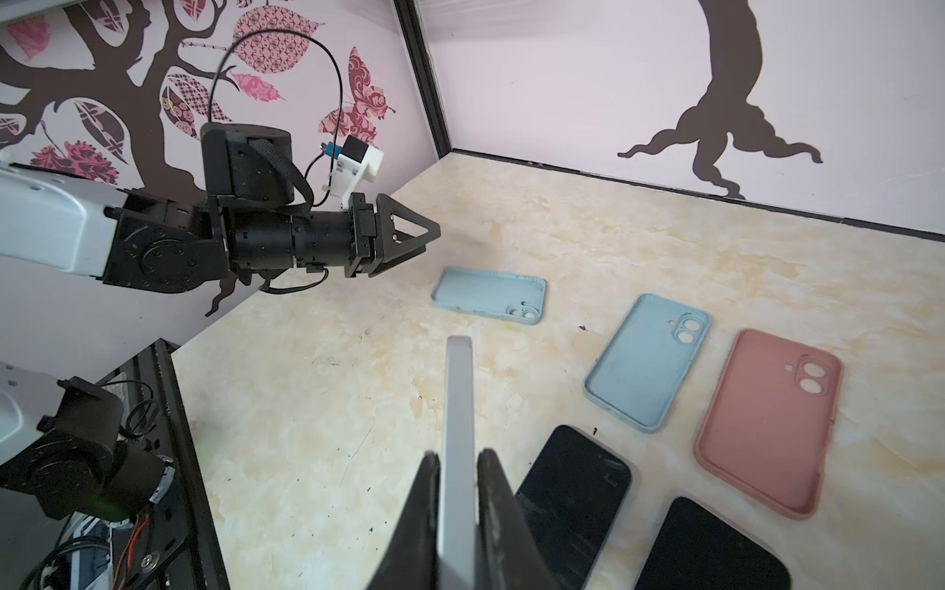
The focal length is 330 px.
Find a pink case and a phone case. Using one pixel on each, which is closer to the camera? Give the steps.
Pink case: pixel (767, 418), depth ≈ 28.2 cm
Phone case: pixel (488, 294), depth ≈ 47.3 cm
Compare the depths: 28.2 < 47.3
Closer to the camera: pink case
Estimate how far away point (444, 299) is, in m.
0.489
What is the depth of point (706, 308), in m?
0.371
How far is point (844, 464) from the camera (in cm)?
25.2
